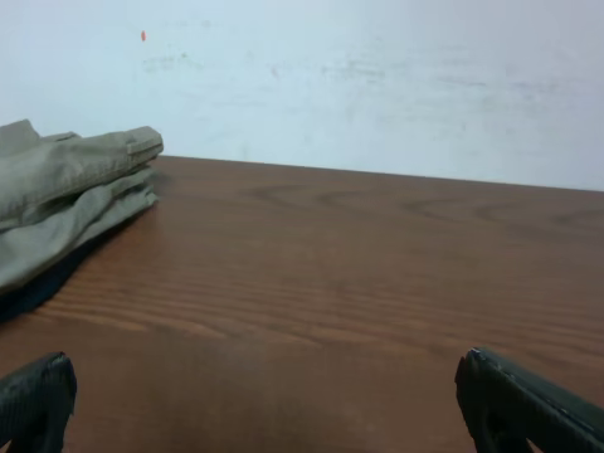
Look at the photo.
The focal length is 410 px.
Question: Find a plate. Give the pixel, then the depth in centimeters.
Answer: can't see any plate

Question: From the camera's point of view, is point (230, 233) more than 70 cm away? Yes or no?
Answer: no

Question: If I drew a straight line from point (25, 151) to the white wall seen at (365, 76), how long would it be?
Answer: 41.0 cm

